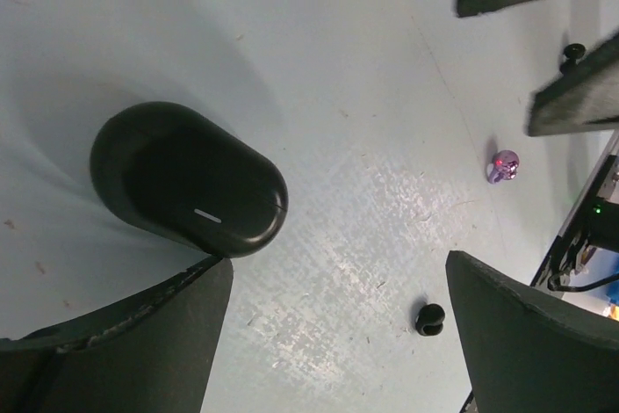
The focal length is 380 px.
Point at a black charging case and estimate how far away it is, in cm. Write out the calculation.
Location: (184, 182)
Edge pixels: (95, 142), (285, 213)
Apparent size = sqrt((285 - 95)^2 + (213 - 142)^2) = 203 px
Real size: about 6.2 cm
Distance from the camera = focal length * real size / apparent size = 380 * 6.2 / 203 = 11.6 cm
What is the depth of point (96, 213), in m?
0.118
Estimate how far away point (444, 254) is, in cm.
27.8
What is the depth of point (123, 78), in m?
0.113
